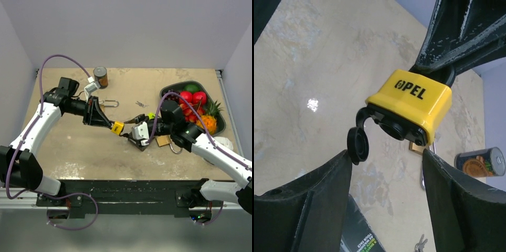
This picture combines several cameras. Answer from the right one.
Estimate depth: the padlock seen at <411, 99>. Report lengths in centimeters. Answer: 12.4 centimeters
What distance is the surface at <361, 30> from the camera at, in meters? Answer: 0.496 meters
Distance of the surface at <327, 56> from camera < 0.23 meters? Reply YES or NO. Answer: NO
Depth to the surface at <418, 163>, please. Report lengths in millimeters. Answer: 494 millimeters
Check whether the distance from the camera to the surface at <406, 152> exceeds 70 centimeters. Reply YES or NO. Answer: NO
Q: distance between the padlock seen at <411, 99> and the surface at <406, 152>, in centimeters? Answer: 36.8 centimeters
